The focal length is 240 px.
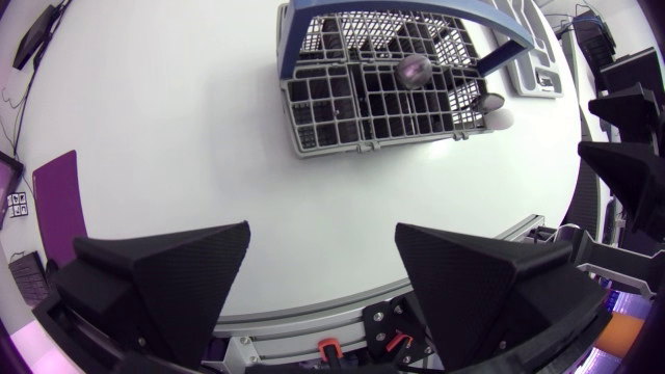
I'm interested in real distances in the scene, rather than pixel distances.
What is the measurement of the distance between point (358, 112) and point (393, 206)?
17.0cm

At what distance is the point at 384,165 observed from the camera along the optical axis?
12.39 inches

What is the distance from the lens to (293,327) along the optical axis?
0.256 m

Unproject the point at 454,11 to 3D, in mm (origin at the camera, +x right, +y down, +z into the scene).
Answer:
(76, -91, 98)

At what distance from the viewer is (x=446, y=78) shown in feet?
0.681

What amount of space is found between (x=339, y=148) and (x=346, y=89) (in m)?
0.050

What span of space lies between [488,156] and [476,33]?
259 millimetres

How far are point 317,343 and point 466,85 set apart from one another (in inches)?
14.47

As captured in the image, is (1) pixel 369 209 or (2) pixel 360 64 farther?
(1) pixel 369 209

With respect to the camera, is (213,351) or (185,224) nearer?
(213,351)

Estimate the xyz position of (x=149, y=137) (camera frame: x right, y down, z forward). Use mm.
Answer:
(-251, -46, 271)

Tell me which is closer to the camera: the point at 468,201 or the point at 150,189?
the point at 150,189

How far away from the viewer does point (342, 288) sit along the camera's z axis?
0.997ft

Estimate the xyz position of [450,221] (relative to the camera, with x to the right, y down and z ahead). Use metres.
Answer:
(0.202, 0.083, 0.328)

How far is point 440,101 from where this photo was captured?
20.6cm

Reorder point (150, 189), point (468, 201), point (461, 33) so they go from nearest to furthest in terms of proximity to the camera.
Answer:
point (461, 33)
point (150, 189)
point (468, 201)

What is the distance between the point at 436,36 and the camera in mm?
206

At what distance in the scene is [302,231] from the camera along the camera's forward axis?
29.8 cm

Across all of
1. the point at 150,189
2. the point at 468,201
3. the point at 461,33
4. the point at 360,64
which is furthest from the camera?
the point at 468,201

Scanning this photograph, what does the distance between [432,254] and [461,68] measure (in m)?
0.219

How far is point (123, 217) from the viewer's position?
0.261 meters

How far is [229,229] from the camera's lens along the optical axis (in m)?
0.086

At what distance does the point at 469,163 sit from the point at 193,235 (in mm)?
391
